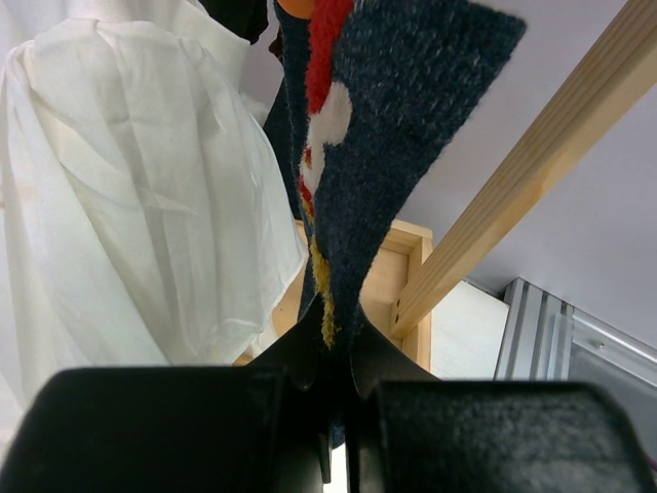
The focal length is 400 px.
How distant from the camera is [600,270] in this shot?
50.9 centimetres

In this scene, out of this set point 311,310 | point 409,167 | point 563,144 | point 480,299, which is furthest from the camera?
point 480,299

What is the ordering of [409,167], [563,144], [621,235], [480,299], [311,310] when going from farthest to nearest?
1. [480,299]
2. [621,235]
3. [563,144]
4. [311,310]
5. [409,167]

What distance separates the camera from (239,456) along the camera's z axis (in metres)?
0.031

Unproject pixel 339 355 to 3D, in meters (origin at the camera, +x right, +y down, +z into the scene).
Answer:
(0.001, 0.024, 0.089)

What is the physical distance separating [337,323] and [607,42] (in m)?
0.227

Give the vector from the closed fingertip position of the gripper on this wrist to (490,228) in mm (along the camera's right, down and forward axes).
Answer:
(115, -33, 146)

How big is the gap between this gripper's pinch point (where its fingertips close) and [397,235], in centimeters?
37.4

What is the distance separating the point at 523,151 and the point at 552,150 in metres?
0.032

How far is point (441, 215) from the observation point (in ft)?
1.793

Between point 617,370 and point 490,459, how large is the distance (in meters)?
0.638

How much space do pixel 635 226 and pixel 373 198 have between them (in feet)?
1.662

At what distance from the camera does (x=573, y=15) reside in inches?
13.60

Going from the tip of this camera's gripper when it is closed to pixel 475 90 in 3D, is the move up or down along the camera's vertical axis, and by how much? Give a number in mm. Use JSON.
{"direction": "up", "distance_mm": 39}

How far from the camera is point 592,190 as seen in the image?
43.5 cm

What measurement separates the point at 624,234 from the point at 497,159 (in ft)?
0.563

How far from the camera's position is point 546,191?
0.256 metres

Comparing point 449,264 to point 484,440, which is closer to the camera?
point 484,440

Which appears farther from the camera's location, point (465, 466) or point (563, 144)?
point (563, 144)

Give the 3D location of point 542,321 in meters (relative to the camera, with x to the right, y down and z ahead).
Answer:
(0.283, 0.101, 0.540)

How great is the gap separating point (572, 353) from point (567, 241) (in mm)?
152

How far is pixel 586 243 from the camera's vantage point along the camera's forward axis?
1.603ft

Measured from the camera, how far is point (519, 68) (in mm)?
388

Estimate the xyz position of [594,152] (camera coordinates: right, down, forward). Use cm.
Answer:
(26.7, -9.7, 40.5)

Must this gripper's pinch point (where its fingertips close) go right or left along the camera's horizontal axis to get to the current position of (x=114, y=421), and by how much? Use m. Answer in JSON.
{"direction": "left", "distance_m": 0.019}

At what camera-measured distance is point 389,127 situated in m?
0.060

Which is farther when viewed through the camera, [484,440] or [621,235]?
[621,235]
